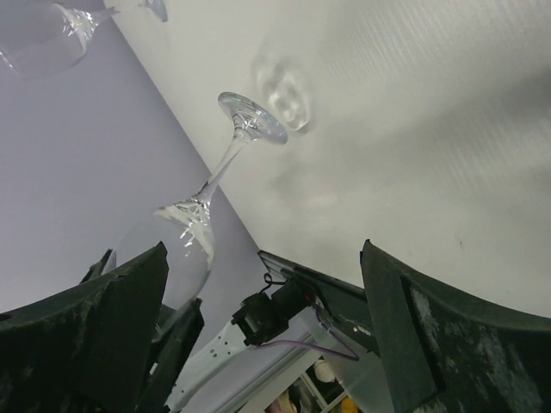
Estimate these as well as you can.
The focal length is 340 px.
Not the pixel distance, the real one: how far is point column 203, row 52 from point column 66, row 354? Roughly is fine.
41 centimetres
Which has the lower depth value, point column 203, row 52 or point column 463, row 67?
Point column 463, row 67
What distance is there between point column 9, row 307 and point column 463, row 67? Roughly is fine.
100 centimetres
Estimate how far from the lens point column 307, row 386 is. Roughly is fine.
203 centimetres
